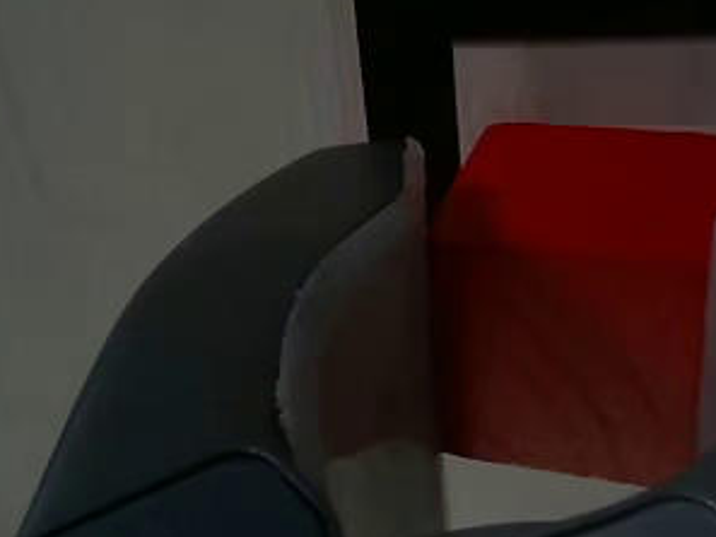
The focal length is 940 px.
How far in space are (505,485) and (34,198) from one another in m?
0.126

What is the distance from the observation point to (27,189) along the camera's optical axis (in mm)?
214

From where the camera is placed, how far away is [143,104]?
0.644 feet

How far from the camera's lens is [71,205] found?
0.698 feet

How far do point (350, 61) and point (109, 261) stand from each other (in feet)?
0.250

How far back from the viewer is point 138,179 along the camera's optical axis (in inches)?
8.08

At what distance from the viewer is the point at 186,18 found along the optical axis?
185mm

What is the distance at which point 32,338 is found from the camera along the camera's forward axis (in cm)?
23.4

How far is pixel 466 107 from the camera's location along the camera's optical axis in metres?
0.179

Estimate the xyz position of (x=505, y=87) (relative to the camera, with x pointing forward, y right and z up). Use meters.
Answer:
(0.175, 0.028, 0.034)

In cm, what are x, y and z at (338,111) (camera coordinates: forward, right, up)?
(18.6, -0.4, 3.1)

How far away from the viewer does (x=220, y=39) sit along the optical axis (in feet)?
0.608

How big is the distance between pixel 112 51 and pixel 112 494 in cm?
13.7

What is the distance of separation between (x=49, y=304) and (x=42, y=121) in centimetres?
4.7

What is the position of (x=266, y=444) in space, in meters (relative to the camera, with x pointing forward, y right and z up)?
(0.075, -0.007, -0.014)

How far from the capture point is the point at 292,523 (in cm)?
6.9
